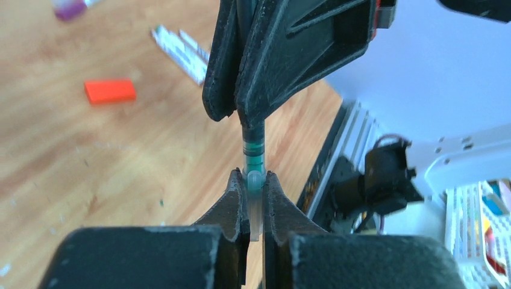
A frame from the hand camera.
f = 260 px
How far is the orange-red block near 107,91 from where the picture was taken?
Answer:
The z-distance from the camera to the orange-red block near 107,91 is 0.301 m.
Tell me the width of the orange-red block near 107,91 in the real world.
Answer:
For the orange-red block near 107,91, the width is 0.029 m.
